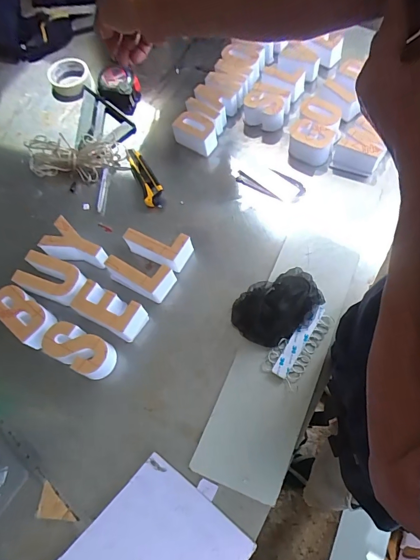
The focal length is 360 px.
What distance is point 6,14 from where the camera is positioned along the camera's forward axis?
0.988 m

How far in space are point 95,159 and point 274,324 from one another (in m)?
0.513

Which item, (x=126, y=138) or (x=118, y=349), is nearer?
(x=118, y=349)

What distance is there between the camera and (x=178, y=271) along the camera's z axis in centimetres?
68.4

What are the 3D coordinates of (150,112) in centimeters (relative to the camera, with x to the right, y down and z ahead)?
(-12.6, -36.6, 88.5)

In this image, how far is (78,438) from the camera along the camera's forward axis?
1.881ft

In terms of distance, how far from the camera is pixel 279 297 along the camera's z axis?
1.879 ft

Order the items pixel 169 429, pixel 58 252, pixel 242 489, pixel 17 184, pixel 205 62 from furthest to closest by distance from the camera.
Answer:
pixel 205 62 > pixel 17 184 > pixel 58 252 > pixel 169 429 > pixel 242 489

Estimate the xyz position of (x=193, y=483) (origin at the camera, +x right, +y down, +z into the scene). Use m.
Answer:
(-0.025, 0.305, 0.515)

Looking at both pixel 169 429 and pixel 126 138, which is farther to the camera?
pixel 126 138

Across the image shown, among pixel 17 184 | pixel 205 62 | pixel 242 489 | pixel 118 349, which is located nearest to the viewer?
pixel 242 489

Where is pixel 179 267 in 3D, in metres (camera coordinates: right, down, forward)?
(-0.052, -0.019, 0.682)

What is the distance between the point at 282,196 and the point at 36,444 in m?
0.615

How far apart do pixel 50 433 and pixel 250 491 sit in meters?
0.329

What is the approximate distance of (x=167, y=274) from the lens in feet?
2.098

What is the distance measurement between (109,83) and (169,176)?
10.80 inches

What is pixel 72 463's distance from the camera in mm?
557

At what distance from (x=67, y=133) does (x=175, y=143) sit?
0.811 feet

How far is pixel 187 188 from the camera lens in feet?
2.545

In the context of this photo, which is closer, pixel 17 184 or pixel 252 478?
pixel 252 478

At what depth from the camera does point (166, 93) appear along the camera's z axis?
0.911 meters

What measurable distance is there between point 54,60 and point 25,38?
104mm

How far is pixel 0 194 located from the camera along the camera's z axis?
0.834 meters
